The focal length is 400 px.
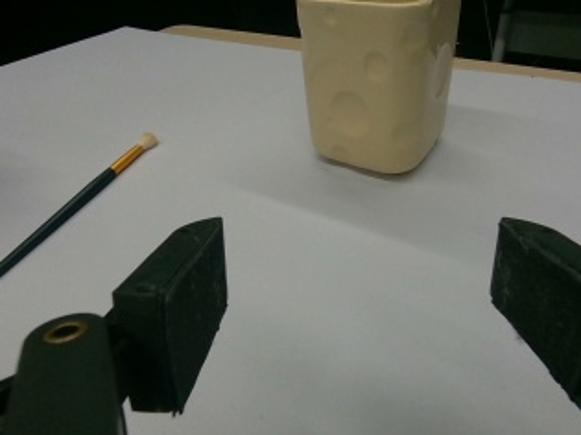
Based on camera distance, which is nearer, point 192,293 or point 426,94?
point 192,293

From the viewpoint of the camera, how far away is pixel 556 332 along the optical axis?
0.072m

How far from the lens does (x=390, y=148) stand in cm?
24.8

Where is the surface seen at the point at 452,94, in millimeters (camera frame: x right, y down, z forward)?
(148, -112, 353)

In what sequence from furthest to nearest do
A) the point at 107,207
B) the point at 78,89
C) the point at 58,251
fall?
1. the point at 78,89
2. the point at 107,207
3. the point at 58,251

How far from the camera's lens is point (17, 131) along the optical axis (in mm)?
387

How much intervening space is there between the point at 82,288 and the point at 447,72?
25.6cm

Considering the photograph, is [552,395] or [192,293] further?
[552,395]

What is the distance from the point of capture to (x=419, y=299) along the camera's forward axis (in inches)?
7.49

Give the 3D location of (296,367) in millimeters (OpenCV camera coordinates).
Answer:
(3, 64, 172)

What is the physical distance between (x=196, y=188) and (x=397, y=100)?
147 millimetres

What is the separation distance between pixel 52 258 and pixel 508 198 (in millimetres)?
277

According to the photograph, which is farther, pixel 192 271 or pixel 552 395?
pixel 552 395

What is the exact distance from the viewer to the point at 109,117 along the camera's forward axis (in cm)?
39.5

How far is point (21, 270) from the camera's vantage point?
242mm

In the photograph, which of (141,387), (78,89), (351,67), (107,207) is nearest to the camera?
(141,387)

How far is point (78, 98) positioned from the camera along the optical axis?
437 millimetres

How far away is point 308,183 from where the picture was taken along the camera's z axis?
0.902 ft

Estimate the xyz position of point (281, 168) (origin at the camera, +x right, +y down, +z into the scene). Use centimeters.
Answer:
(-0.6, -3.6, 29.4)

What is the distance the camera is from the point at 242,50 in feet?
1.664

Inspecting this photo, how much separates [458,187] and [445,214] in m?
0.030

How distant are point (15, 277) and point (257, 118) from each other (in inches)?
8.35

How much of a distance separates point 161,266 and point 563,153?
293mm
